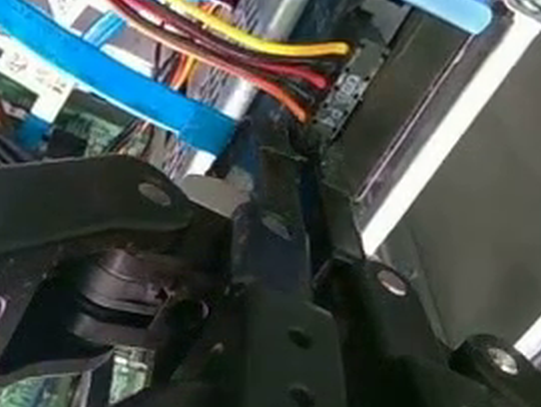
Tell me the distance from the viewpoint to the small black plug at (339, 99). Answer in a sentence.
The depth of the small black plug at (339, 99) is 14.7 centimeters.
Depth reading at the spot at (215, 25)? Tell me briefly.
The depth of the spot at (215, 25) is 15.0 centimeters.
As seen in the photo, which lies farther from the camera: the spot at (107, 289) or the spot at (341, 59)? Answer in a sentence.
From the camera's viewpoint, the farther of the spot at (107, 289) and the spot at (341, 59) is the spot at (341, 59).
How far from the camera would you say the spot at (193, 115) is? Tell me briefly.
The depth of the spot at (193, 115) is 15.6 centimeters.
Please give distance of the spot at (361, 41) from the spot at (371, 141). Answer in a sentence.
The vector from the spot at (361, 41) to the spot at (371, 141) has a length of 2.4 centimeters.
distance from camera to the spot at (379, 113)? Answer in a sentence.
The range from the camera to the spot at (379, 113) is 15.8 centimeters.
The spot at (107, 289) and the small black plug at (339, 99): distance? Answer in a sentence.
distance from the spot at (107, 289) to the small black plug at (339, 99) is roughly 6.1 centimeters
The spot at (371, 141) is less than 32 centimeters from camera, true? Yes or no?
Yes
